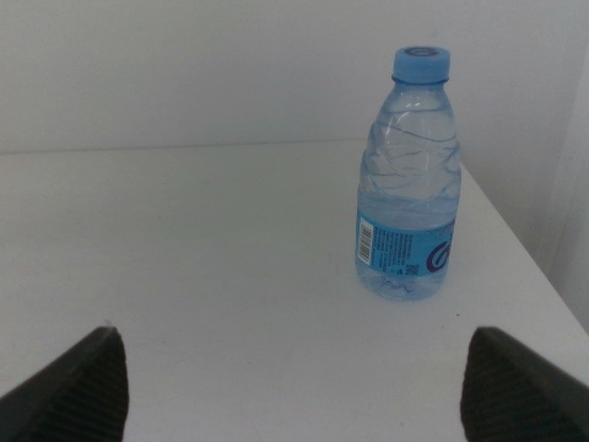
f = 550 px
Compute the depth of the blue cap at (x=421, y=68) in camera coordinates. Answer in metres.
0.316 metres
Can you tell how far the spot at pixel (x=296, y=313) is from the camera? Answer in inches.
15.3 inches
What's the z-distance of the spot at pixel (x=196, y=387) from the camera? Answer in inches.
12.9 inches
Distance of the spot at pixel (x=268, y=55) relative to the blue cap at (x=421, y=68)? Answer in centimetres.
29.8 centimetres
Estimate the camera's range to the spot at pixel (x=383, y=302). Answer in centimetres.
40.0 centimetres
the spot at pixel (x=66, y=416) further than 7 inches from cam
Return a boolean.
false
